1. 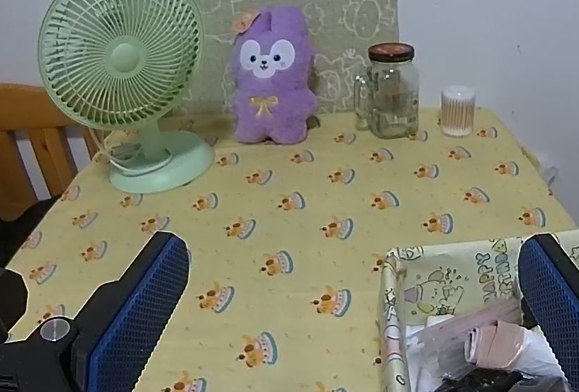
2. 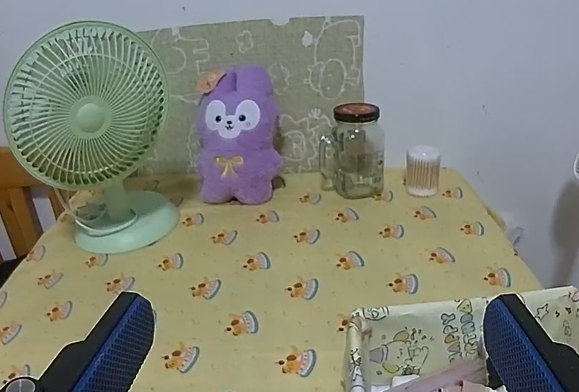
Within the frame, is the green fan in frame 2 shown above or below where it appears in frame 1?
Below

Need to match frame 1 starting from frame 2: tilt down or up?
Down

